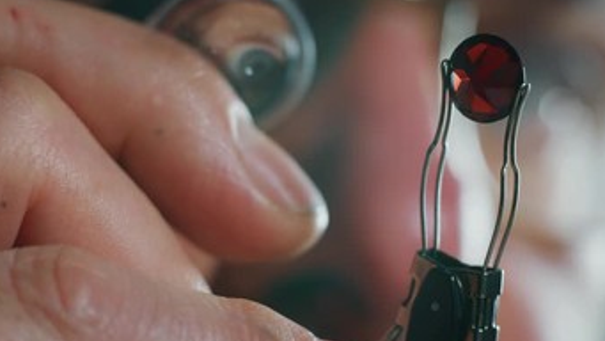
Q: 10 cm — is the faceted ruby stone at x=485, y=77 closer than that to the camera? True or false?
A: false
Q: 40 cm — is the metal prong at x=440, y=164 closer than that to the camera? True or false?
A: true
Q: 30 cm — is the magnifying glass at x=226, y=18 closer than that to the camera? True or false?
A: true
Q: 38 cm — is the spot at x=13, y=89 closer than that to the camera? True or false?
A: true
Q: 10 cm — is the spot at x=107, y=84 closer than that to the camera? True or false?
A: false
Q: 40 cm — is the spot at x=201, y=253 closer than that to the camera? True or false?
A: true
